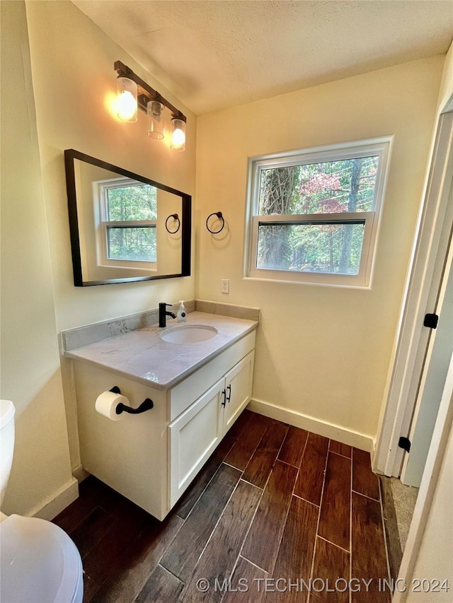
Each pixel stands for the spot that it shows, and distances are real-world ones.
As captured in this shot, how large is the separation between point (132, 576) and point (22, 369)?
97 cm

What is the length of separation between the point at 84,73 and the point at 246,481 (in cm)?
230

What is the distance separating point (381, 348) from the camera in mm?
1513

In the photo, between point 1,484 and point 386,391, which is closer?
point 1,484

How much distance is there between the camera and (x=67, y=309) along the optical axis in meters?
1.17

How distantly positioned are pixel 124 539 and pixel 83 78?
7.08 feet

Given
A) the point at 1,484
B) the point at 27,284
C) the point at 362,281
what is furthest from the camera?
the point at 362,281

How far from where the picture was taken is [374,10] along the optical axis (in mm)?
1009

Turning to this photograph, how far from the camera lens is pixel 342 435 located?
5.60ft

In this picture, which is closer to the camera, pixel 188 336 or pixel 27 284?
pixel 27 284

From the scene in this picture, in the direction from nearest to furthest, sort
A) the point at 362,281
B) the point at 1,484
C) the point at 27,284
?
the point at 1,484 → the point at 27,284 → the point at 362,281

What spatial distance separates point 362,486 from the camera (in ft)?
4.56

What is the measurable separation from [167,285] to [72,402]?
3.01ft

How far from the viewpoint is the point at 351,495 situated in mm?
1334

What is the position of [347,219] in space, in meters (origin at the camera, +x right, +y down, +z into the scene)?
(0.79, -0.53, 1.55)

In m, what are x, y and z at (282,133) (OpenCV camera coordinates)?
(0.37, -1.13, 1.59)

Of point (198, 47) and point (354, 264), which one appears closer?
point (198, 47)

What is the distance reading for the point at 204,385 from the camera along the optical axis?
4.06 feet

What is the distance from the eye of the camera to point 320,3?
3.27ft

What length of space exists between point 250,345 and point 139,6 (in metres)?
1.88

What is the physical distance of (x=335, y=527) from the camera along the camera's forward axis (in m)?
1.17

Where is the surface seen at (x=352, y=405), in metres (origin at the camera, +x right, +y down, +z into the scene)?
(0.88, 0.72, 1.65)

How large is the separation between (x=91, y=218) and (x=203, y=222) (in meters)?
0.92
